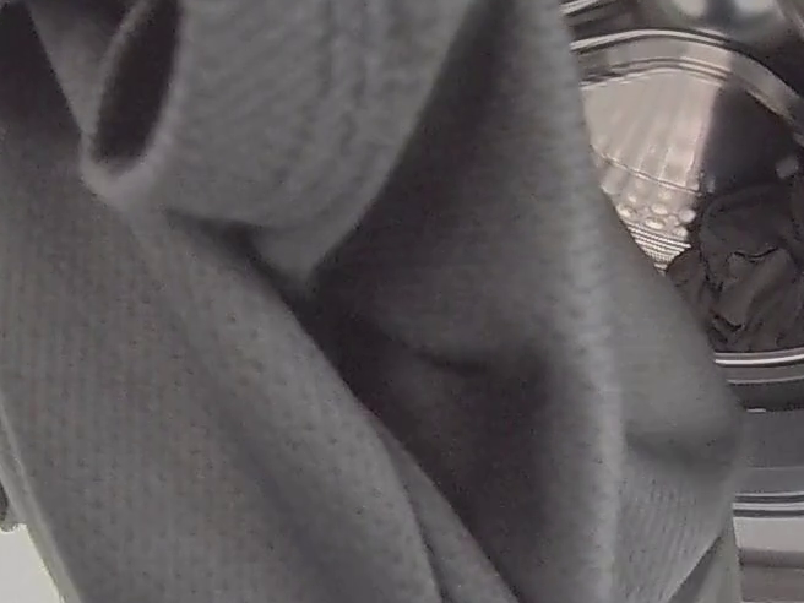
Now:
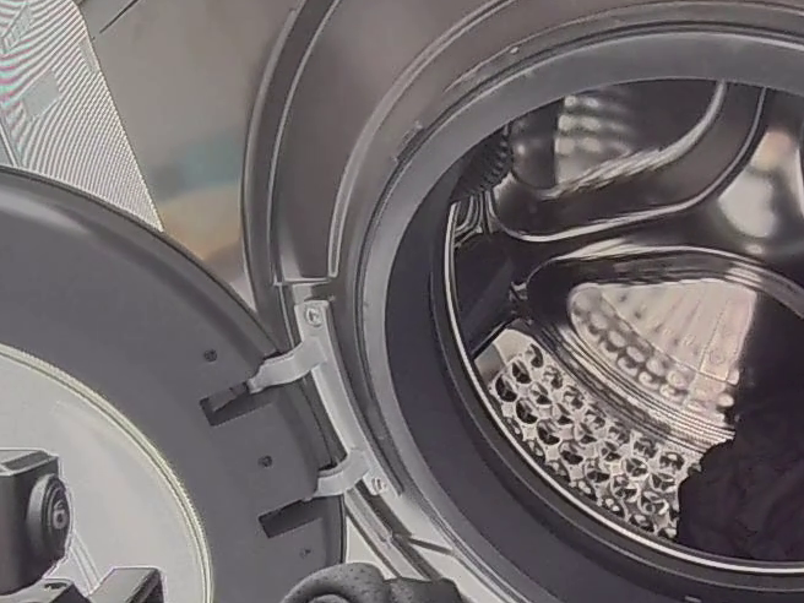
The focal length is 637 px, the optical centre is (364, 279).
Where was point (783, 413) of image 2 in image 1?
[756, 206]
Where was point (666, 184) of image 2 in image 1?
out of view
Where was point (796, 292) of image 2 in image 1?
[760, 75]
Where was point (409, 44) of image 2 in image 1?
out of view
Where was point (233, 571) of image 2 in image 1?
hidden
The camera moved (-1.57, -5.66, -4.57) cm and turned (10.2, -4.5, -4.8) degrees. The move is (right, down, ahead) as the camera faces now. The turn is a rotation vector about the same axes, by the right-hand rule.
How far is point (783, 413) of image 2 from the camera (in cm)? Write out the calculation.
Match in image 1: (756, 206)
Lens distortion: too large to triangulate
Depth ≈ 40.0 cm
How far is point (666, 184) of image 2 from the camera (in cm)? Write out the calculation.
Match in image 1: out of view, so can't triangulate
Depth ≈ 46.5 cm
